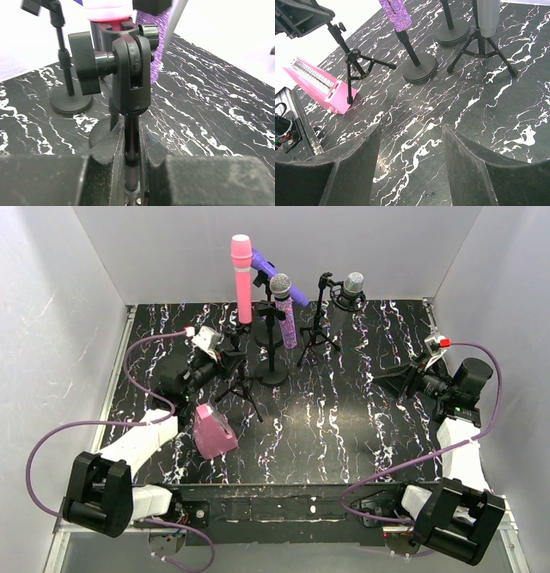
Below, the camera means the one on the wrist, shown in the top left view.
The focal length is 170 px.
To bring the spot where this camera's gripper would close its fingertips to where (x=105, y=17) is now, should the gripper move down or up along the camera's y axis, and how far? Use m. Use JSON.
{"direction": "up", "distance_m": 0.068}

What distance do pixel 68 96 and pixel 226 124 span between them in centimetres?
43.6

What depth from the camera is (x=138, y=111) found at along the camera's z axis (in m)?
0.09

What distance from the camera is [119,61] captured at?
71mm

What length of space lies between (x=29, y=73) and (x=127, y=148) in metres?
0.50

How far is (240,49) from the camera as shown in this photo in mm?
654

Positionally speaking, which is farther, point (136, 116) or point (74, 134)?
point (74, 134)

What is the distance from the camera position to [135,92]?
8.1cm

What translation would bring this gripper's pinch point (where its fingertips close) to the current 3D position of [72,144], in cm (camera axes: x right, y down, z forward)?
(-13.4, 7.0, 22.1)

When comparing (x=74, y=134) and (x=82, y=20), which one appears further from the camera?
(x=82, y=20)

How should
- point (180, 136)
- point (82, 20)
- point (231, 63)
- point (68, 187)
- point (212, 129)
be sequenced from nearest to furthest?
point (68, 187) < point (180, 136) < point (212, 129) < point (82, 20) < point (231, 63)

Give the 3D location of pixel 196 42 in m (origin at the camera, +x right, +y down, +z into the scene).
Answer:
(0.284, -0.282, 0.762)

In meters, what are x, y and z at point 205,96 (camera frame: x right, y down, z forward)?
(0.226, -0.026, 0.532)

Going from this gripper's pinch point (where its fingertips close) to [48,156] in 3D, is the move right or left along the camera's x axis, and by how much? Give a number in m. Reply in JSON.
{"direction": "left", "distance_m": 0.016}

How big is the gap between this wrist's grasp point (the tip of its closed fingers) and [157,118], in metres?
0.31

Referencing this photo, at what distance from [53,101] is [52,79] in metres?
0.10

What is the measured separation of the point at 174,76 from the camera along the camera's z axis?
1.892ft

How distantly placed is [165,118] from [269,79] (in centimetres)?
47.5

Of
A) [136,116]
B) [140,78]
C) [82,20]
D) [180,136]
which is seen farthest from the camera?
[82,20]

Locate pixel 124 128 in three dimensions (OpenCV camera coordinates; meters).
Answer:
(-0.007, 0.017, 0.120)

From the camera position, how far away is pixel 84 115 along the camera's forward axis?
16.68 inches

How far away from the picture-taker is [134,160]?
0.417 feet

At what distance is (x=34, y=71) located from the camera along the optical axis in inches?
19.79

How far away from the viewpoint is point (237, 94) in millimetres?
561

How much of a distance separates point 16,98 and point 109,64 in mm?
461

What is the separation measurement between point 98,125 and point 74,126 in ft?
0.20

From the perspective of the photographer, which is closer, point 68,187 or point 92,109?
point 68,187
